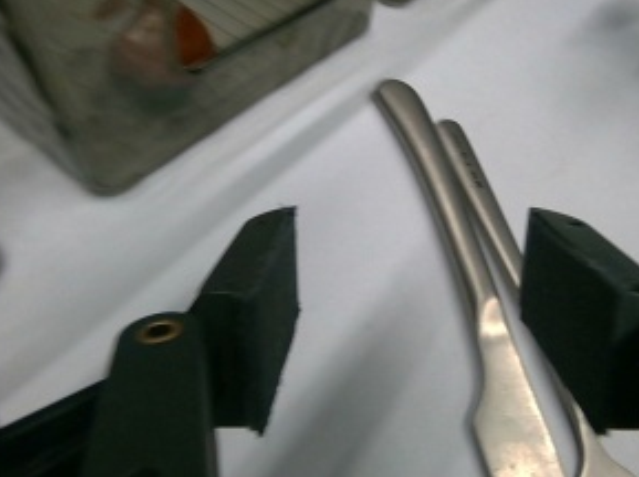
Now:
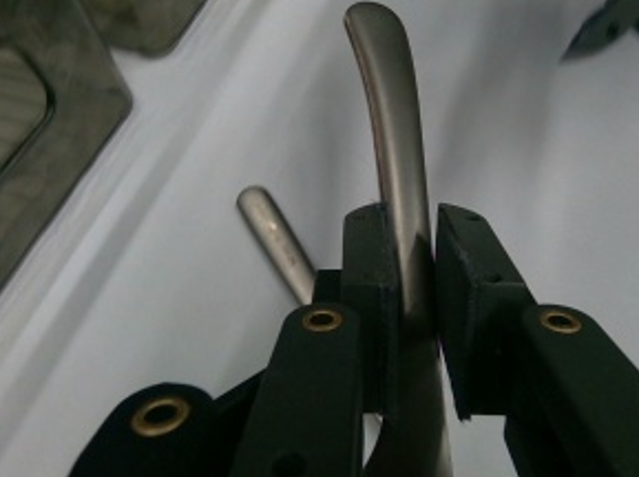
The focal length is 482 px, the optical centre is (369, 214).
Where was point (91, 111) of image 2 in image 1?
[349, 14]
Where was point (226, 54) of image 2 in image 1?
[448, 23]
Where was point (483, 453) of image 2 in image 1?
hidden
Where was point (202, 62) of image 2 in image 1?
[427, 22]
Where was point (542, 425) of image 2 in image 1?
on the gripper
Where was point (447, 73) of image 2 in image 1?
[633, 102]
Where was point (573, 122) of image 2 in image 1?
out of view
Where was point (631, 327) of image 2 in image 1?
out of view
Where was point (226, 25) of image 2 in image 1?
[452, 3]
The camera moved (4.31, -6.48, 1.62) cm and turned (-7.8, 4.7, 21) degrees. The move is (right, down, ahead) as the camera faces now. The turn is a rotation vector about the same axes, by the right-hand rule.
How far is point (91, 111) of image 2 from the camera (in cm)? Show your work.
In image 1: (349, 14)
Lens distortion: small
With the camera's turn undone = (349, 14) rotated by (7.8, -4.7, -21) degrees = (218, -40)
Parallax in y = -40 - 111 = -151 px
Pixels from centre = -40 - 214 = -254 px
Depth = (focal length × move down - pixels from centre × move ahead) / parallax = (482 × (-6.48) - (-254) × 1.62) / (-151) = (-3123.36 - (-411.48)) / (-151) = -2711.88 / (-151) = 18.0 cm
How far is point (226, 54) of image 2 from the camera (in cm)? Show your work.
In image 1: (448, 23)
Lens distortion: small
With the camera's turn undone = (448, 23) rotated by (7.8, -4.7, -21) degrees = (322, -65)
Parallax in y = -65 - 54 = -119 px
Pixels from centre = -65 - 214 = -279 px
Depth = (focal length × move down - pixels from centre × move ahead) / parallax = (482 × (-6.48) - (-279) × 1.62) / (-119) = (-3123.36 - (-451.98)) / (-119) = -2671.38 / (-119) = 22.4 cm
